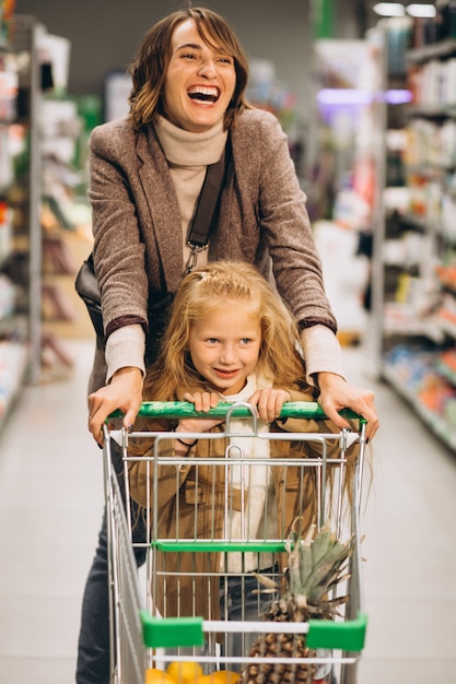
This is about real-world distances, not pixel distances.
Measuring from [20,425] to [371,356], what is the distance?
2.74 m

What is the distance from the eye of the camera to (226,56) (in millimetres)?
2371

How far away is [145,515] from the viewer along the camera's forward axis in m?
2.36

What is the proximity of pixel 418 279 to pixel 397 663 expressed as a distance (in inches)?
171

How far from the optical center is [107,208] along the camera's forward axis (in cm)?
241

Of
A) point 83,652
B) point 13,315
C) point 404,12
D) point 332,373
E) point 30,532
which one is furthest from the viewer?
point 404,12

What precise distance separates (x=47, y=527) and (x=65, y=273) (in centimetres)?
401

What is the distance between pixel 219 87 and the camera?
2.36 meters

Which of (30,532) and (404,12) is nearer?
(30,532)

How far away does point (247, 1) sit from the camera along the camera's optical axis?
15.8 meters

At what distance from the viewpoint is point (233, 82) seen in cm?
238

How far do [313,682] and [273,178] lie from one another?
1.07m

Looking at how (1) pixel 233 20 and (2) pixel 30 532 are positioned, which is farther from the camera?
(1) pixel 233 20

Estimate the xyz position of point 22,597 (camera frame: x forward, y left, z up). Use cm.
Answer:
(397, 72, -90)

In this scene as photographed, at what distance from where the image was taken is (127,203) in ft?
7.90

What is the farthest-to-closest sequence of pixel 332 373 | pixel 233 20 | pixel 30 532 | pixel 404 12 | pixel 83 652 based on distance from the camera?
pixel 233 20
pixel 404 12
pixel 30 532
pixel 83 652
pixel 332 373

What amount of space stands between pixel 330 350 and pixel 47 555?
250cm

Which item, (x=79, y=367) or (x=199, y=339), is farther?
(x=79, y=367)

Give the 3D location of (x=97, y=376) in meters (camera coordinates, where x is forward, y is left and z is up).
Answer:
(2.54, 0.29, -0.08)

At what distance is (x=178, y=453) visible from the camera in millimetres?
2197

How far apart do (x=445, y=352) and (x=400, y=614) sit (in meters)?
2.90

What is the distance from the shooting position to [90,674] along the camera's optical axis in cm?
265

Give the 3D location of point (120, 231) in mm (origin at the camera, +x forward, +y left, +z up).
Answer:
(2383, 227, 235)
